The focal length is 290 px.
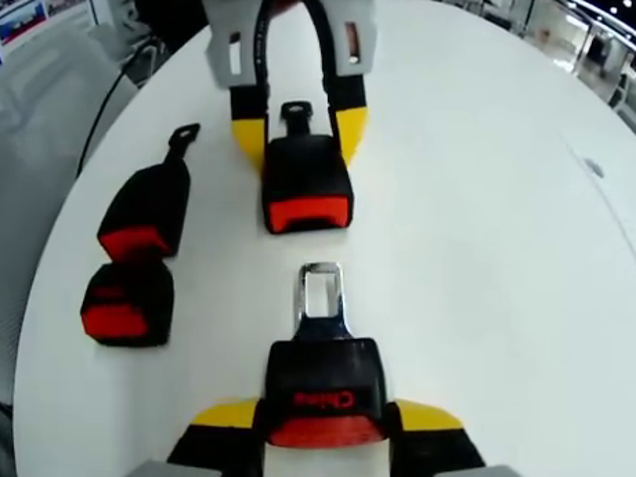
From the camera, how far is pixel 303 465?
101 mm

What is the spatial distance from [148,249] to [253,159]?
0.087 meters

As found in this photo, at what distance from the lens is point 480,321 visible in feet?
0.461

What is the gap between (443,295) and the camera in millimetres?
150

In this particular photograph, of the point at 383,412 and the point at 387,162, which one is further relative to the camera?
the point at 387,162

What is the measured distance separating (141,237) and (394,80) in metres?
0.318

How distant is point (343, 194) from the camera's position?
157mm

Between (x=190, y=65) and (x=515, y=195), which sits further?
(x=190, y=65)

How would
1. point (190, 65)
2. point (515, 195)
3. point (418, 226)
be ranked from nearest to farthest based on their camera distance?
point (418, 226) < point (515, 195) < point (190, 65)

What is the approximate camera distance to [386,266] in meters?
0.161

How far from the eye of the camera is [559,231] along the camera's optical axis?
0.181 metres

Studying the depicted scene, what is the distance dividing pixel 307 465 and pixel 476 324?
0.114 meters

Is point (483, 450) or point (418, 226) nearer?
point (483, 450)

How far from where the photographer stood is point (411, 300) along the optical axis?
149 mm

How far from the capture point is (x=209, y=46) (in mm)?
132

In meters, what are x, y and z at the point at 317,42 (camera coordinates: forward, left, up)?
(0.410, 0.000, 0.331)

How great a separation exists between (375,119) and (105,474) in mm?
333

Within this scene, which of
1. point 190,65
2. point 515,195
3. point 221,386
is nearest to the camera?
point 221,386

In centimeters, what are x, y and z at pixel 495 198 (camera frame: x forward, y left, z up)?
(19.7, -13.7, 3.5)

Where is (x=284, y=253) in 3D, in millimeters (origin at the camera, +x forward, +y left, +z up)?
(166, 19, -9)

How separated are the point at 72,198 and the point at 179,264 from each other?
0.558 ft

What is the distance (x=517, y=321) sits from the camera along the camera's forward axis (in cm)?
13.9

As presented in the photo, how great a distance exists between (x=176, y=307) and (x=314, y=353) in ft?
0.279
